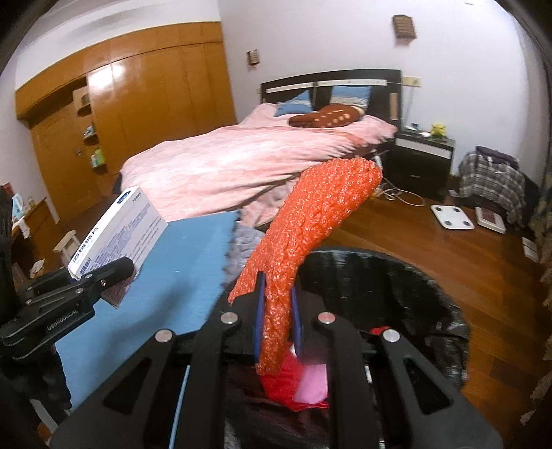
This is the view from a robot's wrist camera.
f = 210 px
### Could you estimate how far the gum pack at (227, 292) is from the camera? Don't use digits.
not in the image

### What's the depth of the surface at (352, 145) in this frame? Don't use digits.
forty-four inches

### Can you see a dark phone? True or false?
false

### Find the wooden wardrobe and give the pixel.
(137, 103)

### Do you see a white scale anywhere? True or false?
true

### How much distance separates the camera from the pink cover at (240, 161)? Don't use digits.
thirty-three inches

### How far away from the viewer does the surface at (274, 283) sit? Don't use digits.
four inches

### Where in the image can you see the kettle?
not in frame

